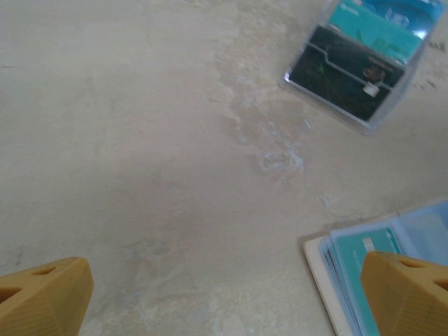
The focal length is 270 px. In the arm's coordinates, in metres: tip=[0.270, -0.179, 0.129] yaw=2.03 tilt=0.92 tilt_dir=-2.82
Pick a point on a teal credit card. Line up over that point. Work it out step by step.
Teal credit card: at (353, 246)
Going straight down, the gripper lands at: (194, 282)
Offset right in the image ~ 0.123 m
Offset up in the image ~ 0.027 m
Image right, in the arm's axes = (cos(yaw), sin(yaw)) = (cos(2.03), sin(2.03)) = (-0.443, 0.896)
Image up, in the arm's axes = (-sin(yaw), cos(yaw)) = (-0.896, -0.443)
Move = offset right * image right + offset up * image up = 0.123 * (-0.443, 0.896) + 0.027 * (-0.896, -0.443) = (-0.079, 0.098) m
Target = tip + move = (0.270, -0.179) + (-0.079, 0.098) = (0.191, -0.081) m
Distance to move = sqrt((-0.079)**2 + 0.098**2) = 0.126 m
Already lined up (within 0.02 m)? 0.126 >= 0.02, so no
